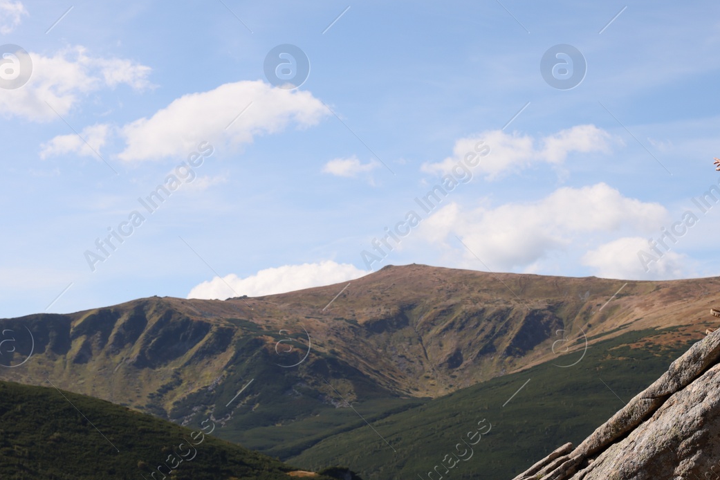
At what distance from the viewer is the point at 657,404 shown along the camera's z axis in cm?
1568

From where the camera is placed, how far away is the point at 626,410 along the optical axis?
16382mm

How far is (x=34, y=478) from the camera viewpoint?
8133 centimetres

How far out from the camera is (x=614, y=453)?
1564 cm

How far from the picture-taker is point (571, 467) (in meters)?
16.6

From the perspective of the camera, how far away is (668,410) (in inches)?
590

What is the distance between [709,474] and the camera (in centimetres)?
1399

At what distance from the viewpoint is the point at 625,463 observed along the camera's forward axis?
48.6 feet
